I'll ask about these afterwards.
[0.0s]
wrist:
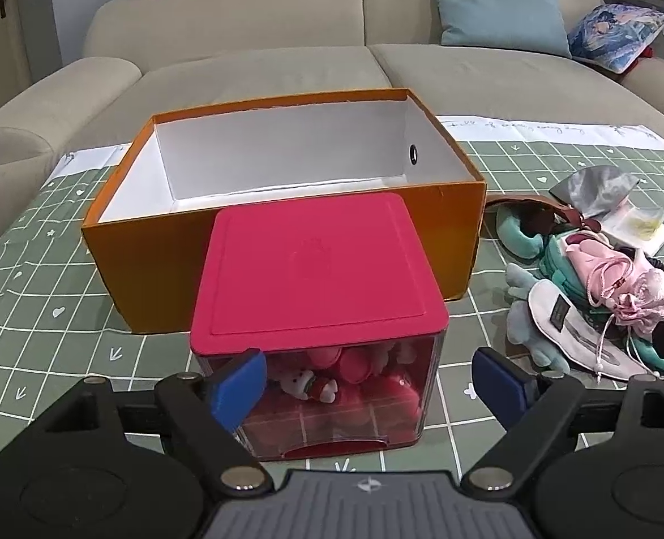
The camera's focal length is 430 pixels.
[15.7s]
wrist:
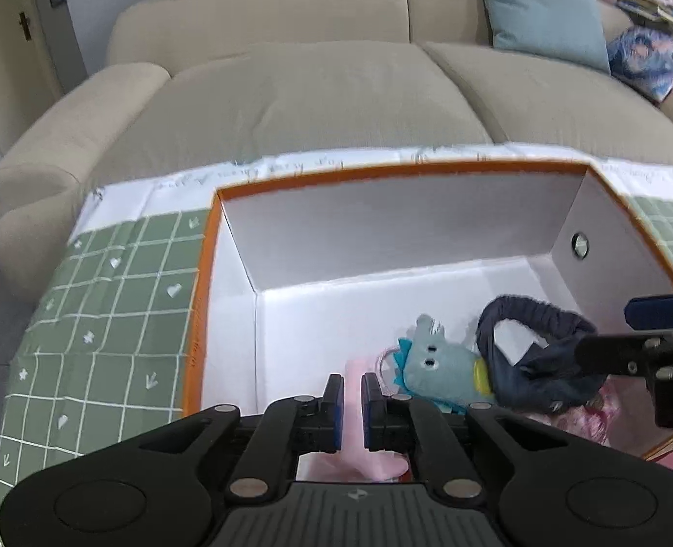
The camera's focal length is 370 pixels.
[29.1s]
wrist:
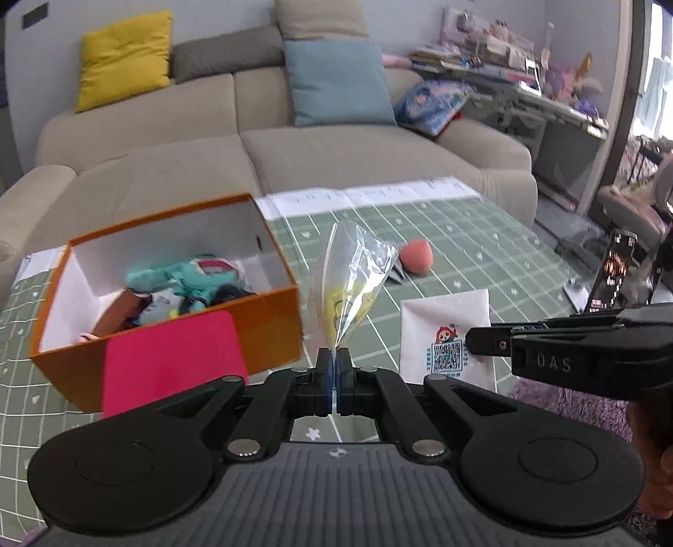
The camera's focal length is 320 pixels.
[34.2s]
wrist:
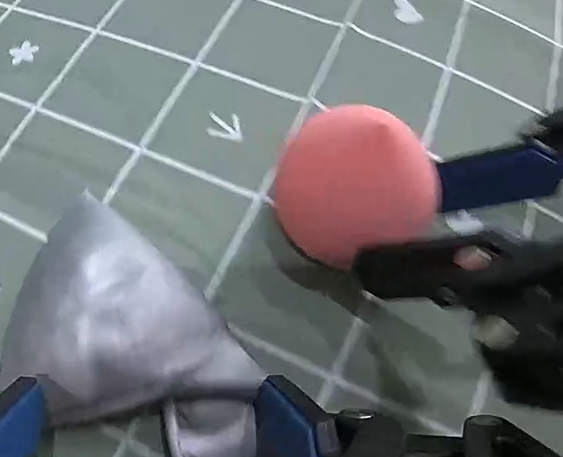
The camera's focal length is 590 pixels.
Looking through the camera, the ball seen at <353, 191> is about 15.9 centimeters away.
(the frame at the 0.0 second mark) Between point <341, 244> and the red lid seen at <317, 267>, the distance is 2.2 centimeters.
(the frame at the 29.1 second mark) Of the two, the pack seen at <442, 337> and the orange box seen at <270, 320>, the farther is the orange box.
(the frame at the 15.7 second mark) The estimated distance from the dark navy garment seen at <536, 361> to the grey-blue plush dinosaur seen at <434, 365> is 6.8 centimeters.
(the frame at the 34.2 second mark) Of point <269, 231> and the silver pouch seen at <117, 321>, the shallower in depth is the silver pouch seen at <117, 321>.
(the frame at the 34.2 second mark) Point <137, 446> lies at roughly 16.3 centimeters from the camera.
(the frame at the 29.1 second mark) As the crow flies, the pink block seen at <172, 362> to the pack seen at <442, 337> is 19.5 centimeters.
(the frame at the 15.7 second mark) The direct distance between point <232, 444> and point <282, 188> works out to 18.5 centimeters.
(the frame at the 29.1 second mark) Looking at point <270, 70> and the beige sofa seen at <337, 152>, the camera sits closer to the beige sofa seen at <337, 152>.
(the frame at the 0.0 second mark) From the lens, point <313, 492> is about 5.7 centimeters away.
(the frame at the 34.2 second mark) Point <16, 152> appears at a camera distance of 20.2 centimeters.
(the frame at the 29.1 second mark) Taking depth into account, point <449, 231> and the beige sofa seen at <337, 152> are 45.2 centimeters apart.
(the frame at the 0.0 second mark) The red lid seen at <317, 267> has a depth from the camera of 21.1 centimeters.
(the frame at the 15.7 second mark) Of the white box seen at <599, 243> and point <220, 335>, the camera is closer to point <220, 335>.
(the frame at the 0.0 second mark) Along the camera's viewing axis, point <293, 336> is 17.8 centimeters out.
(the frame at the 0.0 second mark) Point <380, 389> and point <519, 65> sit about 98.5 centimeters from each other.
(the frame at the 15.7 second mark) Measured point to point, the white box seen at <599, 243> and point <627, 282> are 4.2 centimeters apart.
